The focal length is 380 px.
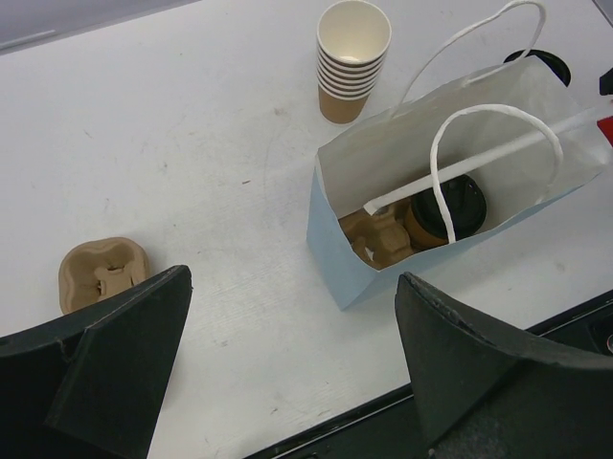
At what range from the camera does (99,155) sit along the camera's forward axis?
565 millimetres

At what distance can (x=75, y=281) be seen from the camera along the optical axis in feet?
1.52

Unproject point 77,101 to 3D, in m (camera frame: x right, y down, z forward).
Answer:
(-0.359, -0.209, 0.589)

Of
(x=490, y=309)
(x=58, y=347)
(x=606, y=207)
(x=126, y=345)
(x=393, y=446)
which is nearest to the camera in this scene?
(x=58, y=347)

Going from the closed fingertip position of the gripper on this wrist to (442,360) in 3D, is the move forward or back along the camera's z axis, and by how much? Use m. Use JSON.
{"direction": "back", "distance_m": 0.053}

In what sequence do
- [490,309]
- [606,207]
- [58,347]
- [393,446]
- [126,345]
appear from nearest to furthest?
[58,347]
[126,345]
[393,446]
[490,309]
[606,207]

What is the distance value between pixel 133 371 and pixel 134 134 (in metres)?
0.56

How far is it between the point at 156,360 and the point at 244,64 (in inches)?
23.44

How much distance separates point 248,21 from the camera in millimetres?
641

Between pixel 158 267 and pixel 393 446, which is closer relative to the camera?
pixel 393 446

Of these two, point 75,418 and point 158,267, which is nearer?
point 75,418

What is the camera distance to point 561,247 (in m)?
0.55

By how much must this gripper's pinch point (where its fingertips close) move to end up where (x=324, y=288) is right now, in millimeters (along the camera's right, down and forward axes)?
(32, 58, 373)

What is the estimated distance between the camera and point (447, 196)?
0.44 metres

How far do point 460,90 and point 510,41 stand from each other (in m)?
0.45

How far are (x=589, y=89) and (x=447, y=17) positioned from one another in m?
0.27

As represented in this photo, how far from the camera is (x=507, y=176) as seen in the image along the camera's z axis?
40.3 cm

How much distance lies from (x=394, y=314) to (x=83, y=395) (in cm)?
47.5

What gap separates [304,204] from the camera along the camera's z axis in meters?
0.56

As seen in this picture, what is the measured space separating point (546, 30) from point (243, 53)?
533 mm

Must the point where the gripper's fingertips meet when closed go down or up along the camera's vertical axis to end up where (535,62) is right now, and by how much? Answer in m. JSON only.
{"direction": "up", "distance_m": 0.163}

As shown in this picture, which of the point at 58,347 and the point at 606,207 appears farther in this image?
the point at 606,207

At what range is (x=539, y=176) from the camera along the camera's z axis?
356mm

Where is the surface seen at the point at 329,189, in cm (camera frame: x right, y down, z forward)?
(2.6, -4.5, 38.8)

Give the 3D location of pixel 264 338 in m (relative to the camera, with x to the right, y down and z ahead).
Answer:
(-0.053, 0.140, 0.502)

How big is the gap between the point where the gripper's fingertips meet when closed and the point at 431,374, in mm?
64

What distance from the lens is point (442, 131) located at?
257 mm
